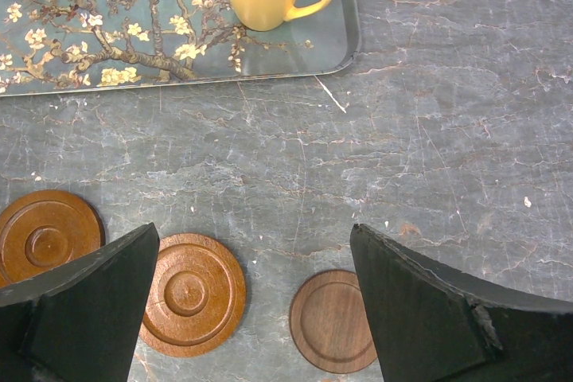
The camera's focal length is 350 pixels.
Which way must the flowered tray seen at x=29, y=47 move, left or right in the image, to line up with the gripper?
right

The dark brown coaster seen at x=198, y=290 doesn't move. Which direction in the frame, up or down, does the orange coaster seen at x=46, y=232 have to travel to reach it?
down

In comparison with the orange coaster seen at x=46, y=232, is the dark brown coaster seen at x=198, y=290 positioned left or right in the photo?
right

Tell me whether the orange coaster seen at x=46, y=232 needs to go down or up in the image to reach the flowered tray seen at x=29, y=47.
up

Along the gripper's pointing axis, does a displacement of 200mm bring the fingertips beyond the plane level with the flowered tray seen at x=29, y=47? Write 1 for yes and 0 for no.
0

